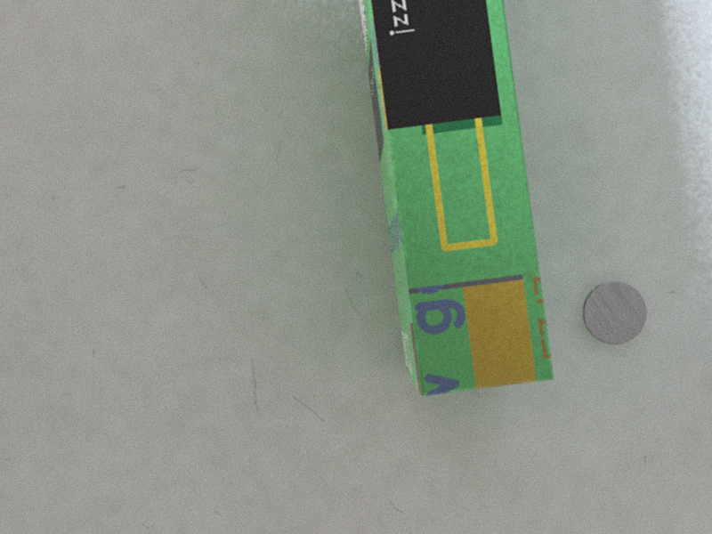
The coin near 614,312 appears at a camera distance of 35 centimetres.
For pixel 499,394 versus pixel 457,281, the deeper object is pixel 499,394.
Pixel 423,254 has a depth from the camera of 27 centimetres.
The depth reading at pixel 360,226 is 35 centimetres.
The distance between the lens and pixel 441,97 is 27 centimetres.
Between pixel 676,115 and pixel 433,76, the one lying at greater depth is pixel 676,115.
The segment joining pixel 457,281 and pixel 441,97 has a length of 5 centimetres.
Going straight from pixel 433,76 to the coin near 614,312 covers 13 centimetres.
